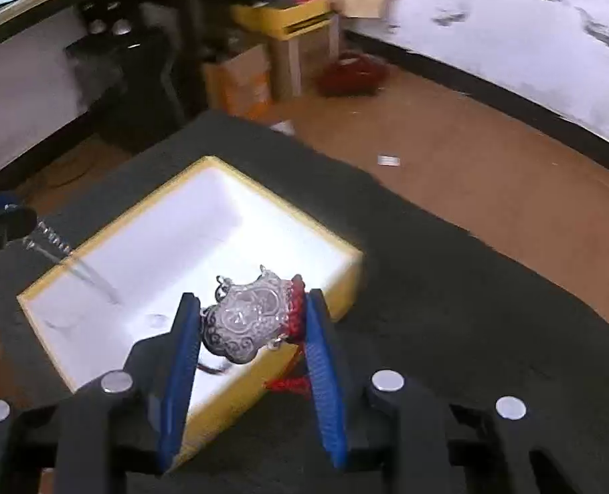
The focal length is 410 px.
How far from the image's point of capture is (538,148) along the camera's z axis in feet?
4.376

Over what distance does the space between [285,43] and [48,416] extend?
1.421 m

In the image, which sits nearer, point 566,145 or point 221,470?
point 221,470

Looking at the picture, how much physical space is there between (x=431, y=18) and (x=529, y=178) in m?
0.718

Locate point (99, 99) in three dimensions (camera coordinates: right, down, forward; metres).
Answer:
(-0.676, -0.487, 1.180)

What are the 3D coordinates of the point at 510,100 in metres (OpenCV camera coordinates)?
(0.827, -0.546, 1.398)

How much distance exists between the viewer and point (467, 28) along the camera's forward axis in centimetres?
131.5

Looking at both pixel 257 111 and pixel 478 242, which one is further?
pixel 257 111

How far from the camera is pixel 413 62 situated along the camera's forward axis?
1.578m

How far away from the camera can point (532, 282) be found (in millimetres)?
513

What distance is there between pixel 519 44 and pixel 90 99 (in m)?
1.564

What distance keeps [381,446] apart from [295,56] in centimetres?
148.5

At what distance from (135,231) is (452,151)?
1.155 metres

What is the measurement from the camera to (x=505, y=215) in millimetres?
1168

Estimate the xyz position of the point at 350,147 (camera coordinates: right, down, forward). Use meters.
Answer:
(0.157, -0.329, 1.342)

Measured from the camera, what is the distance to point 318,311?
11.0 cm

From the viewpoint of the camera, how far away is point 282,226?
495 mm

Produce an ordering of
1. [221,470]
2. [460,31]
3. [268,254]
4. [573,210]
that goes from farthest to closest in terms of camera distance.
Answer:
[460,31] > [573,210] > [268,254] > [221,470]

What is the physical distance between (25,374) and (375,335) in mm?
455

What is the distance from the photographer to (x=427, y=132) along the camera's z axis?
4.553ft

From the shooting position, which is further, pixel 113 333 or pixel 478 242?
pixel 478 242

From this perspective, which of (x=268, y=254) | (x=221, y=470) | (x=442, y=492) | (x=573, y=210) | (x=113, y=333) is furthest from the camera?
(x=573, y=210)

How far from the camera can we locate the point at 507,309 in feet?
1.612
